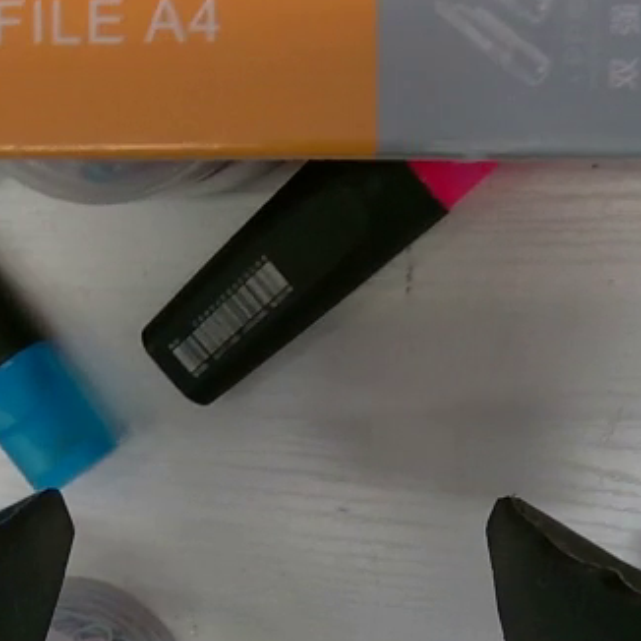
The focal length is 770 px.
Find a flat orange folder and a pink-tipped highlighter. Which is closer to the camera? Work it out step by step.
Flat orange folder: pixel (54, 46), depth ≈ 10.4 cm
Pink-tipped highlighter: pixel (309, 242), depth ≈ 16.2 cm
Depths: 10.4 < 16.2
Closer to the camera: flat orange folder
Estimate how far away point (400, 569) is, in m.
0.196
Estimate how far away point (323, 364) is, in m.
0.184
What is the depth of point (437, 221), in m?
0.160
